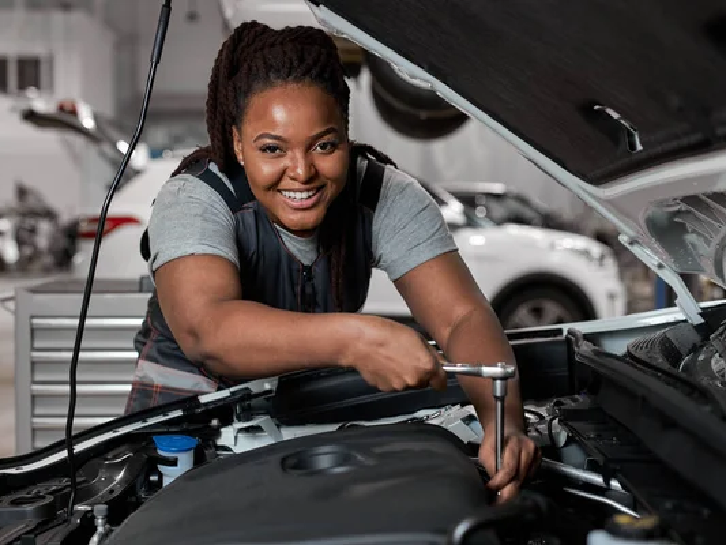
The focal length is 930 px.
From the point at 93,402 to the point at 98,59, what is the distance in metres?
14.7

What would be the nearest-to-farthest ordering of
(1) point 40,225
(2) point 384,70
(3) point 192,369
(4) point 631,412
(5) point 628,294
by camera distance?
(4) point 631,412
(3) point 192,369
(2) point 384,70
(5) point 628,294
(1) point 40,225

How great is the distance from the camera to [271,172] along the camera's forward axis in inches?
54.5

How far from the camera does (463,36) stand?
118cm

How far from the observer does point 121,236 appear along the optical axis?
4664 mm

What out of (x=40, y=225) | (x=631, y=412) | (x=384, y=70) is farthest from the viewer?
(x=40, y=225)

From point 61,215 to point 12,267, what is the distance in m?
3.08

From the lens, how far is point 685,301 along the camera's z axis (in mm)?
1526

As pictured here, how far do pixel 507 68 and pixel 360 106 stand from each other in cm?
525

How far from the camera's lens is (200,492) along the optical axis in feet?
3.39

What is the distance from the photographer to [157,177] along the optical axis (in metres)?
4.96

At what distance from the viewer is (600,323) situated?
1735 millimetres

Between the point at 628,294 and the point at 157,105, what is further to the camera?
the point at 157,105

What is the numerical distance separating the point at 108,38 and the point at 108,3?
154 cm

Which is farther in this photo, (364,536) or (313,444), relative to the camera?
(313,444)

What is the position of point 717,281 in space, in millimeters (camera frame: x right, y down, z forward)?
(556, 14, 1467)

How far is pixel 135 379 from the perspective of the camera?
1.76 metres

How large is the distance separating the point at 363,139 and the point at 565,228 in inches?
138

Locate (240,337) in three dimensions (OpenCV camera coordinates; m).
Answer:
(-0.17, 0.09, 1.26)

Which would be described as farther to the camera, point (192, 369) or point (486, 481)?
point (192, 369)

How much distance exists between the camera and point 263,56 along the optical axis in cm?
144

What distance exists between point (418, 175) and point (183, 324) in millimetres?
7115

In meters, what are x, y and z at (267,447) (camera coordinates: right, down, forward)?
(-0.12, 0.22, 1.17)
